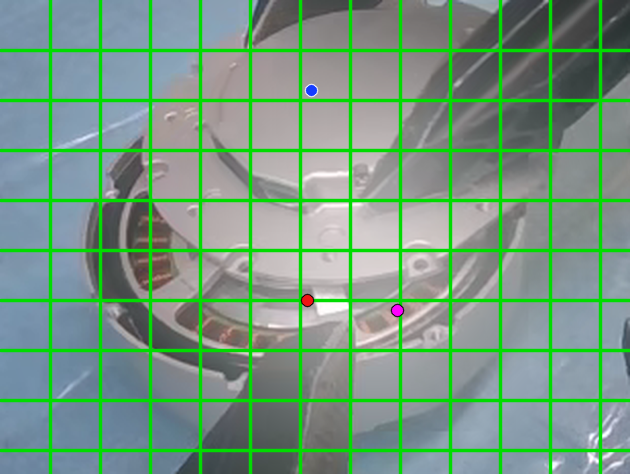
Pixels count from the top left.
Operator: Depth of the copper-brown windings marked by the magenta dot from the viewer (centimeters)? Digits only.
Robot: 14.4
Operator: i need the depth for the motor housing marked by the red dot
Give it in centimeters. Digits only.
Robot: 14.6
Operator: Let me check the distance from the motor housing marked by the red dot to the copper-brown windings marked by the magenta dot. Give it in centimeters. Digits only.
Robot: 1.6
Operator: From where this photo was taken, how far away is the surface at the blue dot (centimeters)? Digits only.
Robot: 16.3
